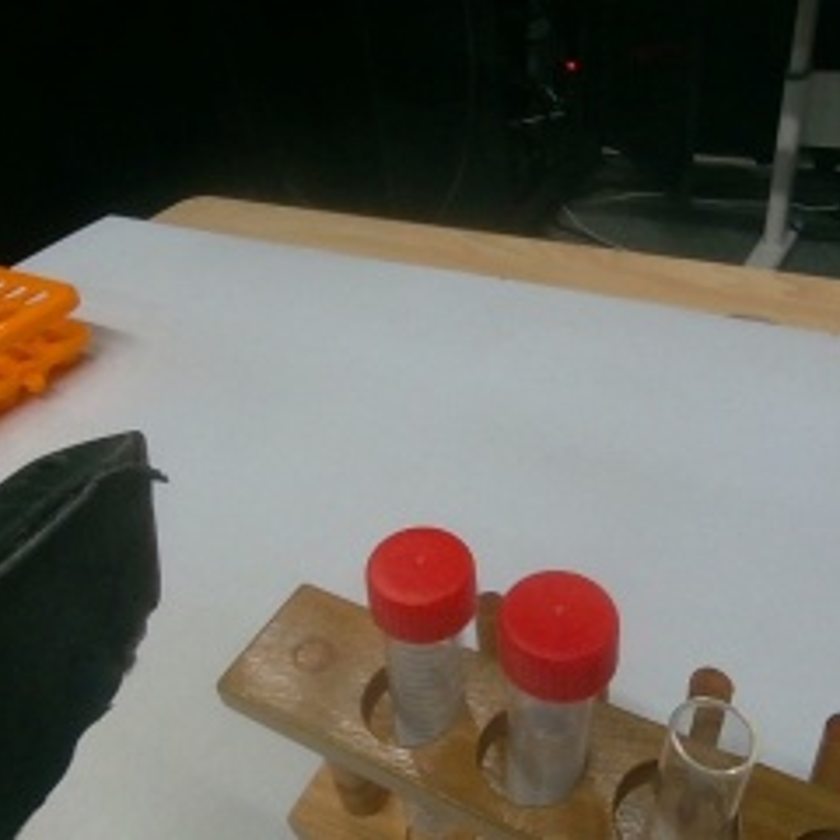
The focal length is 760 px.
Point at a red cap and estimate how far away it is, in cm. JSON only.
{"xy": [558, 614], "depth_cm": 12.9}
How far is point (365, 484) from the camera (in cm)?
35.8
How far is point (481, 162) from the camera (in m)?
1.628
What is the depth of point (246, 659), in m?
0.185
